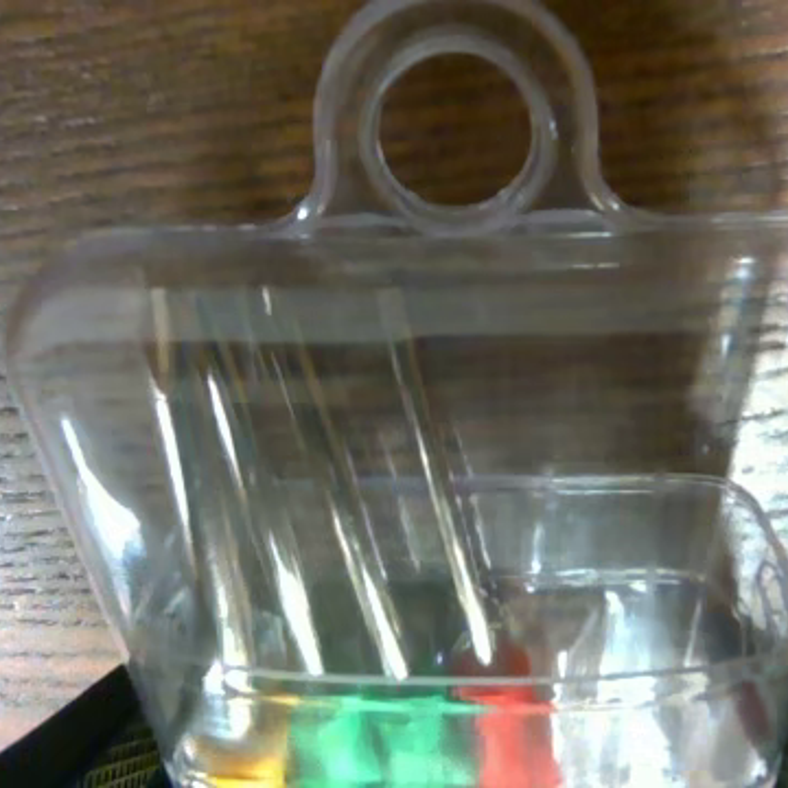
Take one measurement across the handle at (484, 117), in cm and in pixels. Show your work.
True span ≈ 2.6 cm
Edge pixels: (316, 117), (596, 117)
Span in the image = 596 - 316 = 280 px
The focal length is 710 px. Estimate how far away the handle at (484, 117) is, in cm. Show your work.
Depth = focal length * true span / span in the image = 710 * 2.6 / 280 = 6.6 cm
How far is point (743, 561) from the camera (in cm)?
8.8
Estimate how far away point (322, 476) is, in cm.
8.1
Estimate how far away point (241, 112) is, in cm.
6.5
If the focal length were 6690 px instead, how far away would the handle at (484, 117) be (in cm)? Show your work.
Depth = focal length * true span / span in the image = 6690 * 2.6 / 280 = 62.1 cm
